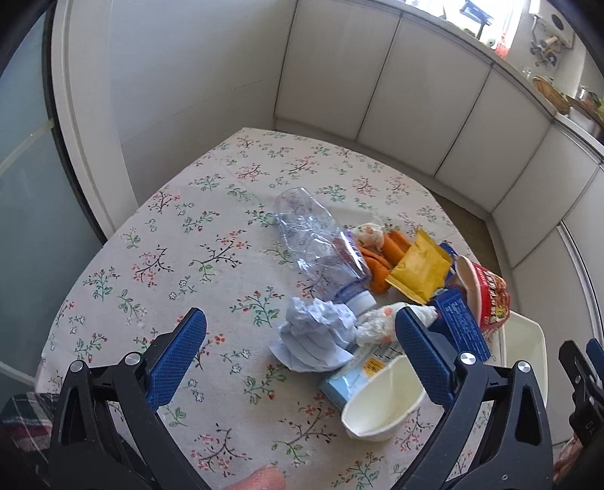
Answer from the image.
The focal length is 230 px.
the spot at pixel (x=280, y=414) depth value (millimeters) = 173
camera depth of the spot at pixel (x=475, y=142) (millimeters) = 717
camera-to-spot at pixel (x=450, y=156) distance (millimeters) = 815
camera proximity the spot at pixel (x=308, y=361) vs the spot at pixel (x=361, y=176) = spot at pixel (x=308, y=361)
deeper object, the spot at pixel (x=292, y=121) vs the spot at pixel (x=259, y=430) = spot at pixel (x=292, y=121)
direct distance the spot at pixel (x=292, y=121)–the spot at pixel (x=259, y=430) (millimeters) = 1106
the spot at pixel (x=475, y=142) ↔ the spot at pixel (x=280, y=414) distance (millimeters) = 1105
